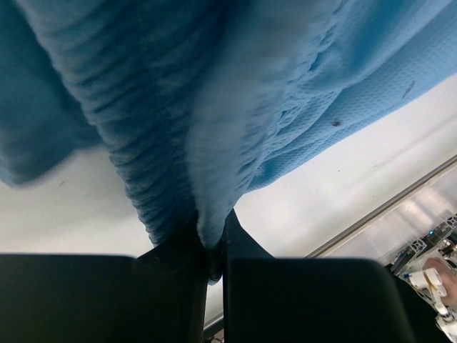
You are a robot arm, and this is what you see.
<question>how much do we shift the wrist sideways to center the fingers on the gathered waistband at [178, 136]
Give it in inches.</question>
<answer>Approximately 0.4 in left.</answer>
